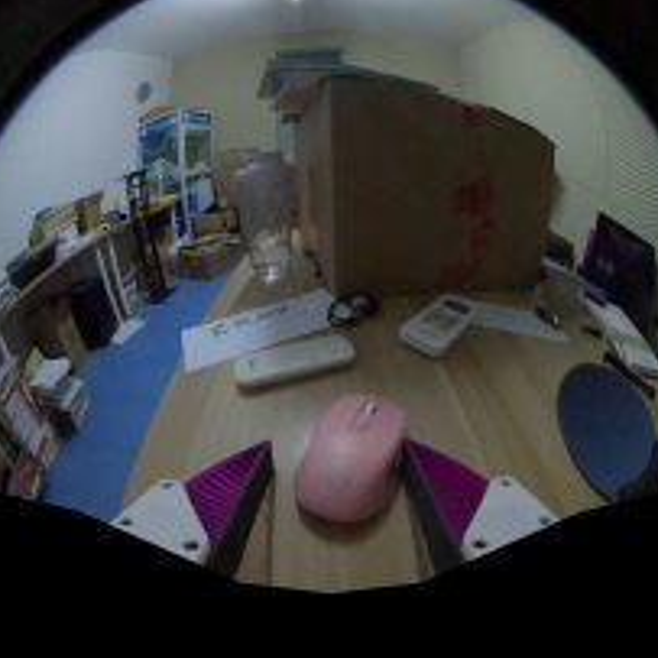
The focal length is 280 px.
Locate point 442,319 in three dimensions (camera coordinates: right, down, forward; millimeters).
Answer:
(137, -12, 324)

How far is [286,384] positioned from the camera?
0.872ft

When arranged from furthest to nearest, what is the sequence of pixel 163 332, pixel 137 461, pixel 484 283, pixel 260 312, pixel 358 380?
1. pixel 163 332
2. pixel 484 283
3. pixel 260 312
4. pixel 358 380
5. pixel 137 461

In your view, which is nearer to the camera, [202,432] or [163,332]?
[202,432]

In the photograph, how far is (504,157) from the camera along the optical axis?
0.298m

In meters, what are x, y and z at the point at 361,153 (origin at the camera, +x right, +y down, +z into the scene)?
(0.038, -0.209, 0.291)

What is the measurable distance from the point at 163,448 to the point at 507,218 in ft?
1.741

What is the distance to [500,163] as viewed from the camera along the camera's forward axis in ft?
0.996

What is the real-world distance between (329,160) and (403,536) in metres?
0.383

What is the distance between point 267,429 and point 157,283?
2416 millimetres

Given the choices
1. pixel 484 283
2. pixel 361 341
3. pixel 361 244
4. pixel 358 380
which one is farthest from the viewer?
pixel 484 283

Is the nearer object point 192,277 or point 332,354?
point 332,354

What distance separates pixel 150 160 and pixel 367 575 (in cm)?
364.5

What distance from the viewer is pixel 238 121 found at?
276.9cm

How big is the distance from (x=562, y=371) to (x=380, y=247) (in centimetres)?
29.0

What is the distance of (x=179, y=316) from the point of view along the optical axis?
6.107 ft

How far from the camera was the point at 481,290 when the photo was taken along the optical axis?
425 mm

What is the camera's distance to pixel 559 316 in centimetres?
36.6

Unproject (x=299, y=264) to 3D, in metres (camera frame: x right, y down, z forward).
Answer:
(-0.057, -0.126, 0.540)

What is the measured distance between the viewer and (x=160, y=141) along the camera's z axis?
2.186m

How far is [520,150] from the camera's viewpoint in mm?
292

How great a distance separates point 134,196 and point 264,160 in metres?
2.206
